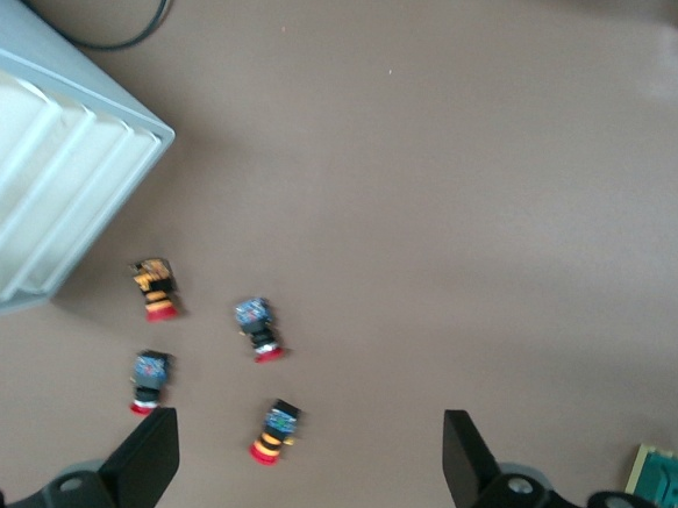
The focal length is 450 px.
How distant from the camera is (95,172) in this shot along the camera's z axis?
491 millimetres

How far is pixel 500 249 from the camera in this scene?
555mm

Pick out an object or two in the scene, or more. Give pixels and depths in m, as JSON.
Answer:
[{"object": "switch", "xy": [277, 430], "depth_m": 0.563}]

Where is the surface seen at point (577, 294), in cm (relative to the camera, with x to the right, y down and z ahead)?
(29.5, 5.1, 55.3)

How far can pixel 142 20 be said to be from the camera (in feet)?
1.846

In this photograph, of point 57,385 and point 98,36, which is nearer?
point 98,36

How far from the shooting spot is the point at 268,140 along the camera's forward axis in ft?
1.850

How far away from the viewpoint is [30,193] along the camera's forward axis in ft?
1.376

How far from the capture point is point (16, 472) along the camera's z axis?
2.033 ft

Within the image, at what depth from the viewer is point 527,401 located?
1.858 feet

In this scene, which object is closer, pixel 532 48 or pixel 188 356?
pixel 532 48

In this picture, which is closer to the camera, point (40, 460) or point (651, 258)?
point (651, 258)

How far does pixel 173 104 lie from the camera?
1.864ft

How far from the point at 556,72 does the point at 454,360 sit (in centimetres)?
37.0

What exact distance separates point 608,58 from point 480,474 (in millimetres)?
580

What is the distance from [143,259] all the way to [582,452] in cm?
61.8

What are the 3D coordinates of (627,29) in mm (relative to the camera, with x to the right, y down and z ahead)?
(336, -261, 527)

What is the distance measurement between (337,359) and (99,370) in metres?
0.324
